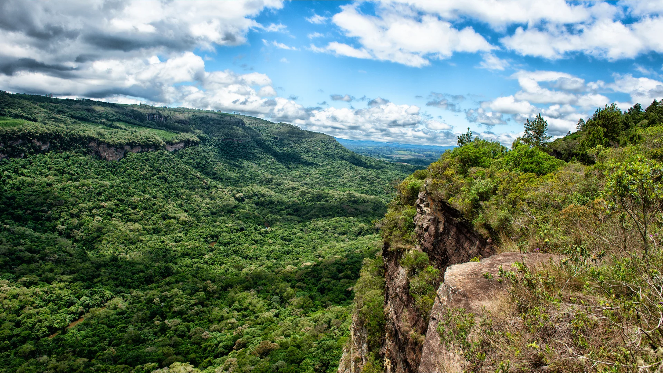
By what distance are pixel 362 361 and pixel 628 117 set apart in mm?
54754

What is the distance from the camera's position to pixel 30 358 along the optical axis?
40.0 metres

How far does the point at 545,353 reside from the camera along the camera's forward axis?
16.8 feet

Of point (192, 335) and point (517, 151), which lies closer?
point (517, 151)

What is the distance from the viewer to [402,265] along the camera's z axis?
2138 cm

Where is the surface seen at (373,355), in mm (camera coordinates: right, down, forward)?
(3178, 12777, 21219)

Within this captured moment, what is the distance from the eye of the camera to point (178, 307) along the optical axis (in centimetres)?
5347

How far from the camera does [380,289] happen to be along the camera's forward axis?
2986 centimetres

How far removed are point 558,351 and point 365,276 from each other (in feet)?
96.0

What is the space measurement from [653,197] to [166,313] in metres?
65.5

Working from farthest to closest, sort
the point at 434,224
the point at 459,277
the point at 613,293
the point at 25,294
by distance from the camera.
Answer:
the point at 25,294
the point at 434,224
the point at 459,277
the point at 613,293

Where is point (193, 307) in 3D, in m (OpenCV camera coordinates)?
(-26.97, 23.60, 54.62)

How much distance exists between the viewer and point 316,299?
57781mm

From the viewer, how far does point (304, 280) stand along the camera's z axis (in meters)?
65.1

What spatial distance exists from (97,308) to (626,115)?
320ft

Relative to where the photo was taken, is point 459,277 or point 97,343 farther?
point 97,343

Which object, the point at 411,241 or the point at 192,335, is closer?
the point at 411,241

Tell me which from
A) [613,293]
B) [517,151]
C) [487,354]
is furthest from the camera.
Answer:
[517,151]

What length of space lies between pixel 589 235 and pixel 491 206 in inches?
304

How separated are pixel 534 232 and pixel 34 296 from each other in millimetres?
75768

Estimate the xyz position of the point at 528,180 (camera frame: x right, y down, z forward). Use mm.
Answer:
(13075, -425, 18625)

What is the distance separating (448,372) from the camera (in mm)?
6816

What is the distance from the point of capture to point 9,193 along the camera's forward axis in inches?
2938
